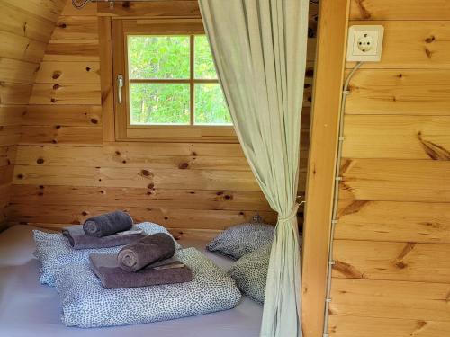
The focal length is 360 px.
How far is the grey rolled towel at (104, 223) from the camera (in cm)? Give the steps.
Endpoints: (83, 230), (132, 218)
Real span ≈ 28.3 cm
Apparent span = √((132 − 83)² + (230 − 218)²) = 50 px
Distance = focal length × real span ÷ apparent span = 360 × 28.3 ÷ 50 = 203.8 cm
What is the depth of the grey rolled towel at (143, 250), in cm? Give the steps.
Endpoints: (118, 263), (174, 240)
Real span ≈ 26.2 cm
Apparent span = √((174 − 118)² + (263 − 240)²) = 61 px
Distance = focal length × real span ÷ apparent span = 360 × 26.2 ÷ 61 = 154.6 cm
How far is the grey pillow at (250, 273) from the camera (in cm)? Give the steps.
Endpoints: (268, 243), (260, 303)
Real span ≈ 28.5 cm
Apparent span = √((268 − 260)² + (303 − 243)²) = 61 px
Distance = focal length × real span ÷ apparent span = 360 × 28.5 ÷ 61 = 168.2 cm
